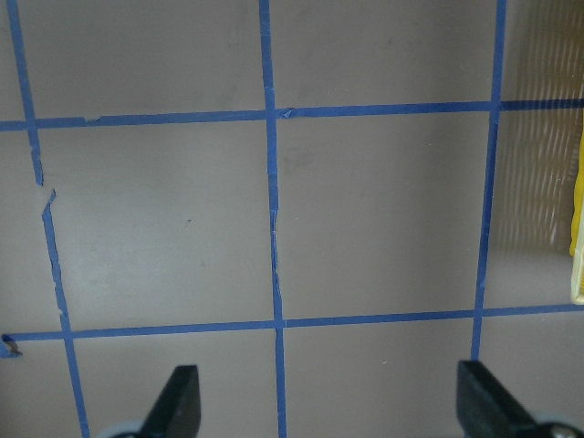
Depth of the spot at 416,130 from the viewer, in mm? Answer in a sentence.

Looking through the camera, the spot at 416,130 is about 453 millimeters away.

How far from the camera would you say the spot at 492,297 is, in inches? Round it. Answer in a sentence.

Measured from the camera, the spot at 492,297 is 20 inches away.

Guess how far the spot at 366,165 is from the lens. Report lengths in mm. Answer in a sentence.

The z-distance from the camera to the spot at 366,165 is 460 millimeters.

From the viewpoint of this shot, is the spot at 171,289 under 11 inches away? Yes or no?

no

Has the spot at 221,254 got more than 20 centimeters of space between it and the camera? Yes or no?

yes

